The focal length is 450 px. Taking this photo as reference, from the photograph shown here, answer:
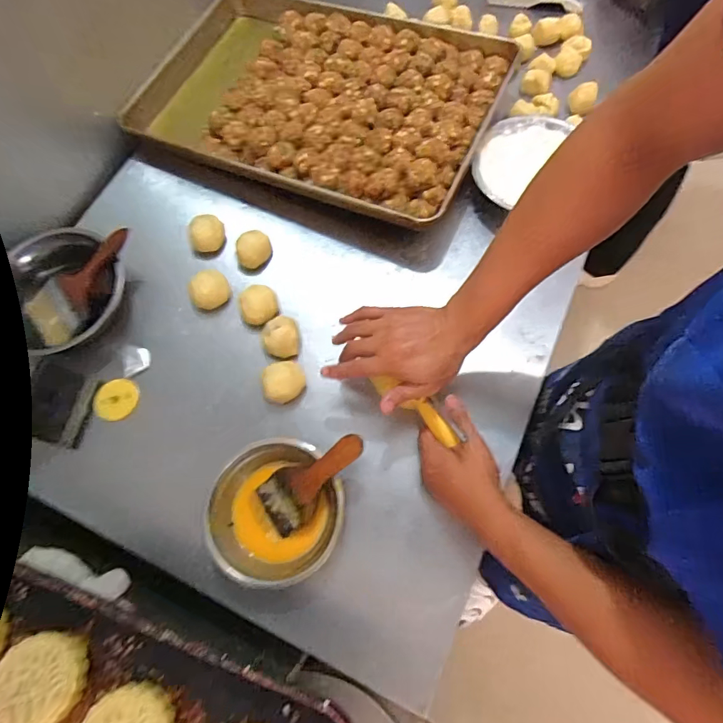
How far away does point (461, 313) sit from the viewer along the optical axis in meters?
0.506

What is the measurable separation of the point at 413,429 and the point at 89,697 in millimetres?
433

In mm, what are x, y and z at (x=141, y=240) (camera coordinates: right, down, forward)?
(-332, -182, 679)

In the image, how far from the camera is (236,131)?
718 millimetres

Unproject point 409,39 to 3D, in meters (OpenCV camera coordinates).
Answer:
(0.080, -0.540, 0.754)

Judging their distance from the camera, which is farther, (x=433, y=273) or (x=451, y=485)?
(x=433, y=273)

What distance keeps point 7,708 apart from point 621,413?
1.770 ft

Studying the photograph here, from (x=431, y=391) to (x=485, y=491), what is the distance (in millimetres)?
124

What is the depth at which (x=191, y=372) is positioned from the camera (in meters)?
0.655

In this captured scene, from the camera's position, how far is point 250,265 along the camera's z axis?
687mm

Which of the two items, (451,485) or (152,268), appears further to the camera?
(152,268)

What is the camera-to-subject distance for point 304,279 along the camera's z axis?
0.690 meters

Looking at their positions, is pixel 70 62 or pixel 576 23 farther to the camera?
pixel 576 23

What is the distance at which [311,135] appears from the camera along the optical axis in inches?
27.66

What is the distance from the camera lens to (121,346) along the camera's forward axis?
0.654 m

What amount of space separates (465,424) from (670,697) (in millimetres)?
281

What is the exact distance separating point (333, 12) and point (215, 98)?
26.3 centimetres

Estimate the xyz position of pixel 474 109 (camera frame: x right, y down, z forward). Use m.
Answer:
(0.177, -0.395, 0.705)

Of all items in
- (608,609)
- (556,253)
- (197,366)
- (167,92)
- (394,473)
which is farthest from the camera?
(167,92)

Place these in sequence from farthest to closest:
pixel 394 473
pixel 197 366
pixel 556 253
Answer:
pixel 197 366, pixel 394 473, pixel 556 253

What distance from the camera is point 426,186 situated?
2.135ft

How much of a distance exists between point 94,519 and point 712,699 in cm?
64.1

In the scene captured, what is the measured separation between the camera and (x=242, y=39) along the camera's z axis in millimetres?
857
